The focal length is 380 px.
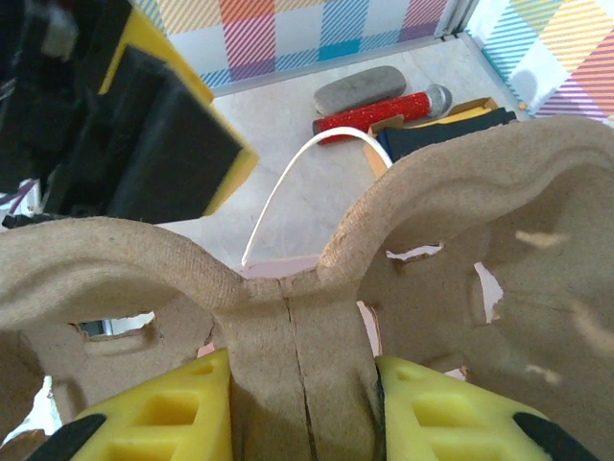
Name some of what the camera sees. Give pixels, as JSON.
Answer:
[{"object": "brown cardboard cup carrier", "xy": [451, 239]}]

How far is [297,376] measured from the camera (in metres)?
0.071

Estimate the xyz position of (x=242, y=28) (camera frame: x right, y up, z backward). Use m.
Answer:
(-0.098, 0.332, -0.612)

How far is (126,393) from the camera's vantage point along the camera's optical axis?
0.228 feet

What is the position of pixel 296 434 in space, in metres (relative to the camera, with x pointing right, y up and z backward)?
(-0.001, -0.037, -0.069)

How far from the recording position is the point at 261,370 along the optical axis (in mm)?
71

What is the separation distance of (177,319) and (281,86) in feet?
2.000

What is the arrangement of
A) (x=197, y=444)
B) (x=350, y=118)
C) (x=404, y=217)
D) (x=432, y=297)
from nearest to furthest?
1. (x=197, y=444)
2. (x=404, y=217)
3. (x=432, y=297)
4. (x=350, y=118)

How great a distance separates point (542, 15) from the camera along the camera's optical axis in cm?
59.6

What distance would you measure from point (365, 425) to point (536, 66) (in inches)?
29.75

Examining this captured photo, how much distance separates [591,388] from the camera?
0.415ft

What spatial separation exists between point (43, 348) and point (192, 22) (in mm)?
596

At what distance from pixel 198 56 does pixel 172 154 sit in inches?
22.89

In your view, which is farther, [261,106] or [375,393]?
[261,106]

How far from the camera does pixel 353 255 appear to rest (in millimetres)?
72

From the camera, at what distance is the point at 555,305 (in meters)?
0.126

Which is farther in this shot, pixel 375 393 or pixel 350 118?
pixel 350 118

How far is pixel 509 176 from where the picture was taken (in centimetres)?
8.3
